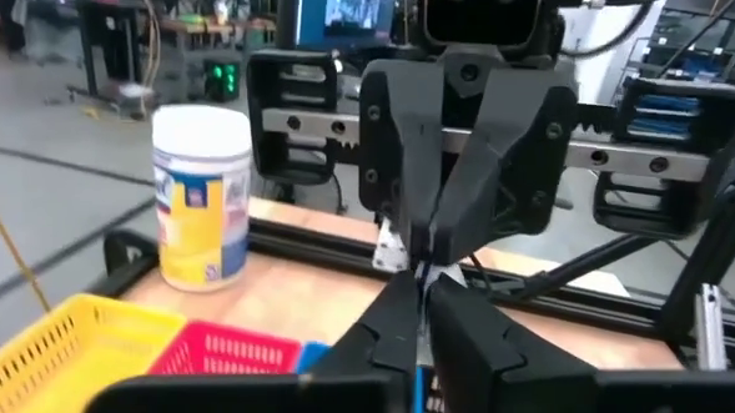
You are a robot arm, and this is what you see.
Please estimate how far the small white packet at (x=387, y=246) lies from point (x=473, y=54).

496 millimeters.

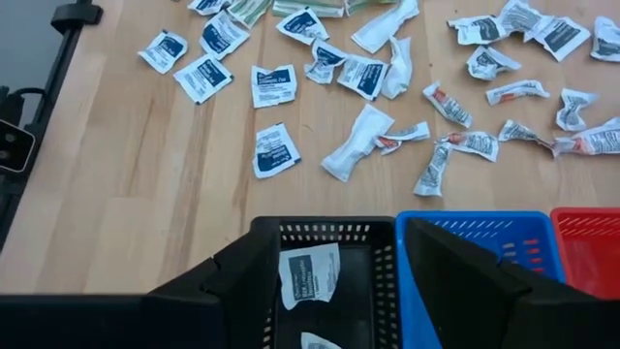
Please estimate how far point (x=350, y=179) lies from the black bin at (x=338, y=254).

73 millimeters.

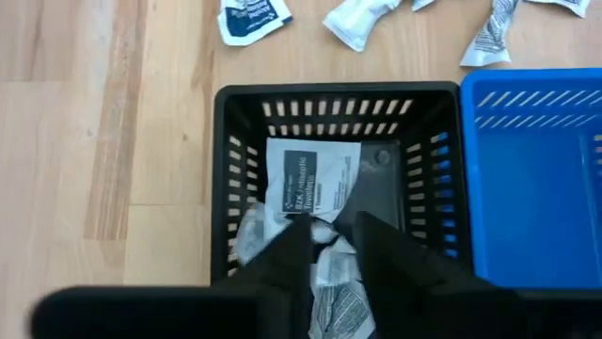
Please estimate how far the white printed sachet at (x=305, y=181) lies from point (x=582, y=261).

165 millimeters.

